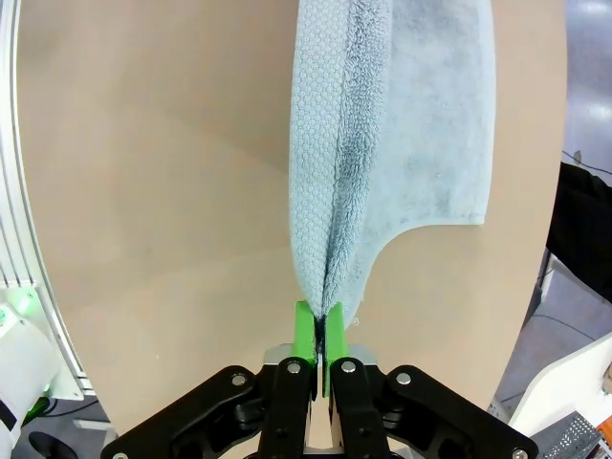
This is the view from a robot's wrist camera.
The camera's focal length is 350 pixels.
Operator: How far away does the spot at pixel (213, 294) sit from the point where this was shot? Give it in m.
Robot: The spot at pixel (213, 294) sits about 0.325 meters away.
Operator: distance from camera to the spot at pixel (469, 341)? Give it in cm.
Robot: 42.3 centimeters, roughly.
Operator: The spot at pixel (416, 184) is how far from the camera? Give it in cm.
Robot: It's roughly 32.1 centimeters from the lens.
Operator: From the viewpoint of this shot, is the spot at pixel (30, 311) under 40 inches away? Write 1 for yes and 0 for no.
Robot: 1
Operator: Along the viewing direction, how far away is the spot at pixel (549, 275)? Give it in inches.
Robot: 64.5 inches, roughly.
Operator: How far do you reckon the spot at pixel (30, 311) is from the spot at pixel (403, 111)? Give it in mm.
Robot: Roughly 584 millimeters in a straight line.
